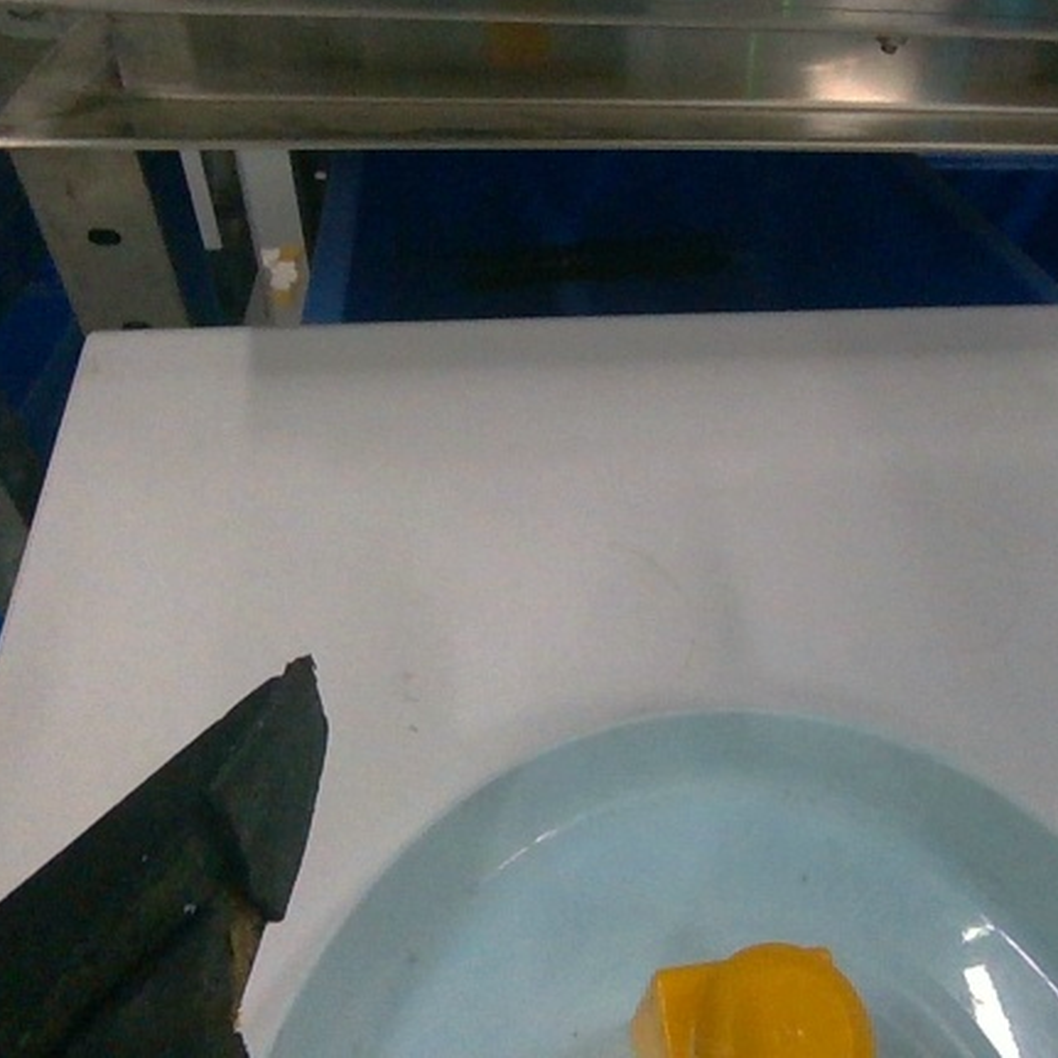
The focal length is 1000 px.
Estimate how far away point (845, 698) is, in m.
0.242
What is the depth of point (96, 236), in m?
0.384
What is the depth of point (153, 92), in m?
0.248
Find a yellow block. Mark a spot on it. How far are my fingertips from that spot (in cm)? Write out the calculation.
Where the fingertips would meet: at (720, 717), depth: about 10.0 cm
Yellow block: at (759, 1005), depth: about 14.1 cm
Forward = object depth - fingertip depth = 14.1 - 10.0 = 4.1 cm
Right of the fingertips: about 0.9 cm
Down from the fingertips: about 5.1 cm
Distance = sqrt(forward^2 + right^2 + down^2) = sqrt(4.1^2 + 0.9^2 + 5.1^2) = 6.6 cm
